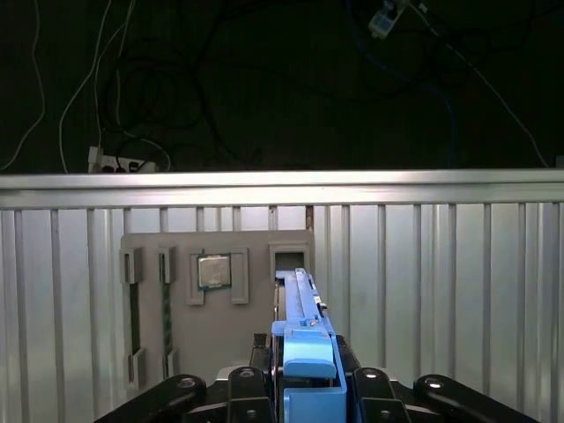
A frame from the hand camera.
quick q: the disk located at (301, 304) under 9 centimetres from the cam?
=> No.
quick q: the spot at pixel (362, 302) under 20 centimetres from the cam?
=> No.
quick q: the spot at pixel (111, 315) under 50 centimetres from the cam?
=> Yes.
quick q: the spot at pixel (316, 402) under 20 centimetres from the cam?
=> Yes.
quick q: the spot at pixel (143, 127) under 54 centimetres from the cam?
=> No.
